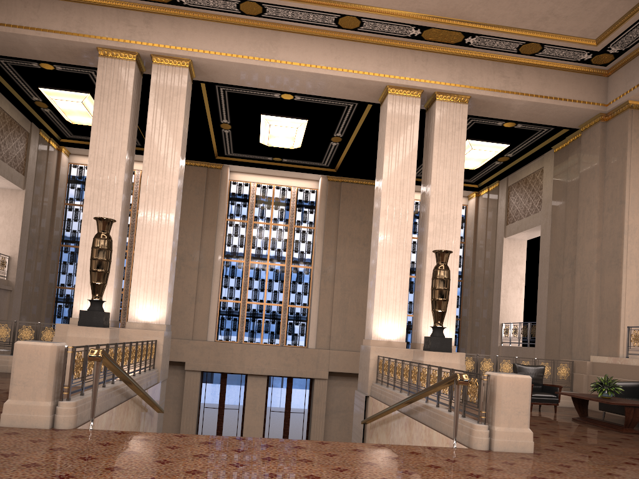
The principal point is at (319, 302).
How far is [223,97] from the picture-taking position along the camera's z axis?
12.9 metres

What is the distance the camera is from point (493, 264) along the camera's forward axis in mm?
17090

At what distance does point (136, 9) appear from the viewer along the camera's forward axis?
35.0ft

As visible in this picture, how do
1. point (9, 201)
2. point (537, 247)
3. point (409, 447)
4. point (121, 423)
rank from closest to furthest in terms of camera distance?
point (409, 447), point (121, 423), point (9, 201), point (537, 247)

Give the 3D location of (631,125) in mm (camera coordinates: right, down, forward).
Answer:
(6388, -3640, 11266)

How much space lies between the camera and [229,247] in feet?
59.5

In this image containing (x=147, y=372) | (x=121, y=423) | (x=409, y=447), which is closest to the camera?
(x=409, y=447)

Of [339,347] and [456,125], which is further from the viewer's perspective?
[339,347]

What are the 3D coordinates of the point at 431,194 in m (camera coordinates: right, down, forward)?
(2.32, -2.24, 11.39)

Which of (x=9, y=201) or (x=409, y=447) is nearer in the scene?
(x=409, y=447)

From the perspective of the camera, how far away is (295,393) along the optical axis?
57.9 ft

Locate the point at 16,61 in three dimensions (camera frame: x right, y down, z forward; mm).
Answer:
(-6529, -5199, 11847)

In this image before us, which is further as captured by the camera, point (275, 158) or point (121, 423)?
point (275, 158)

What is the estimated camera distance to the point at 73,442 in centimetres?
472

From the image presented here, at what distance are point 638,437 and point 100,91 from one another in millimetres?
10931

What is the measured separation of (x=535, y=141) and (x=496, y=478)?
1188 cm

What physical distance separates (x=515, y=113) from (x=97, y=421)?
10740 mm

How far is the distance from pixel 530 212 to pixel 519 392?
10.7 meters

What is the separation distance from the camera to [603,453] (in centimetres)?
609

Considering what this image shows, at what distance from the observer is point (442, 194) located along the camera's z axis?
11.4 meters

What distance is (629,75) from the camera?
11166mm

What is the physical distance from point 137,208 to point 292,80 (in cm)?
844

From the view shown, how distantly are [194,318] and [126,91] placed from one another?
315 inches
